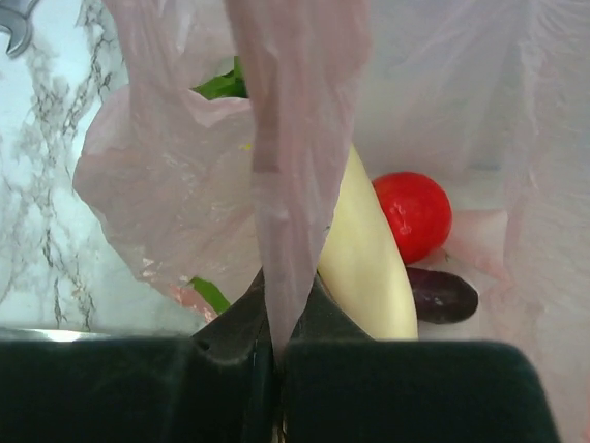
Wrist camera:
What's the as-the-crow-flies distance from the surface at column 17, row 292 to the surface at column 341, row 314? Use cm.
31.3 cm
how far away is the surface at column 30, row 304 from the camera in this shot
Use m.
0.312 m
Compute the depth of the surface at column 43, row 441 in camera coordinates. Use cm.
3.0 cm
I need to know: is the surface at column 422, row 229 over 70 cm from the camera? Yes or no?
No
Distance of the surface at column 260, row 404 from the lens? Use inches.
2.5 in
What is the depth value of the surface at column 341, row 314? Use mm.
93 mm
